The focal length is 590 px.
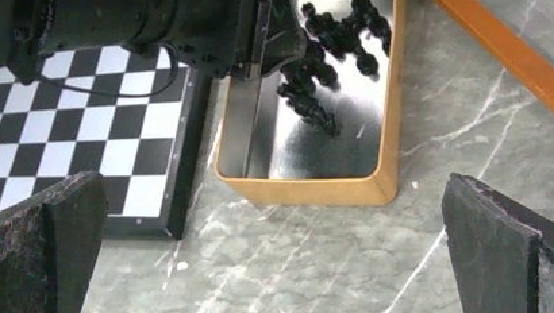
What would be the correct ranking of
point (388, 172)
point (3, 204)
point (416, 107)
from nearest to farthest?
point (388, 172) → point (416, 107) → point (3, 204)

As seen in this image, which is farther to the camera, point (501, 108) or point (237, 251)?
point (237, 251)

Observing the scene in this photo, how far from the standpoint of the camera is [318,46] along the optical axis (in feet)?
1.51

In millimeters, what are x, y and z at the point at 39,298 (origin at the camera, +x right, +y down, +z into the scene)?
(-46, 27, 116)

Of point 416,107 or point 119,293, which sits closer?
point 416,107

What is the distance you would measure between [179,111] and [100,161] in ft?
0.25

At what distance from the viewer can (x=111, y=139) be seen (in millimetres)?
489

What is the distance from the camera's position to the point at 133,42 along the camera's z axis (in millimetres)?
295

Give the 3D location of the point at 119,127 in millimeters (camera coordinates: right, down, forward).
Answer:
(-130, -25, 491)

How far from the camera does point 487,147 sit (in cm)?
39.0

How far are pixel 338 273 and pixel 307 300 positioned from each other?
0.03 m

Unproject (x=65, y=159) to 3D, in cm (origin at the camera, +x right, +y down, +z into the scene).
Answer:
(-17.7, 0.2, 49.8)

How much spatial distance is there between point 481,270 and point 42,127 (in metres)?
0.48

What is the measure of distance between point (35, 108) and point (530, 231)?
1.678 ft

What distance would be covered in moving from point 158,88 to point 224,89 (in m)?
0.06

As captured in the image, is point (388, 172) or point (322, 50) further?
point (322, 50)

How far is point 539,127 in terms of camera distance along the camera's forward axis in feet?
1.25

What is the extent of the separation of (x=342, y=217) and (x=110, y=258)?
187 mm

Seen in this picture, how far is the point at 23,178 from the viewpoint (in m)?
0.51

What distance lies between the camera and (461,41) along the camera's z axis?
0.43m

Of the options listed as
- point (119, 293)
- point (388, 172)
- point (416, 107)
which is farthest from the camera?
point (119, 293)

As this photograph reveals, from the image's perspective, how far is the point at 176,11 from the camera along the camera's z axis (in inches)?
11.46

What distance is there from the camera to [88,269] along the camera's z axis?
144 millimetres
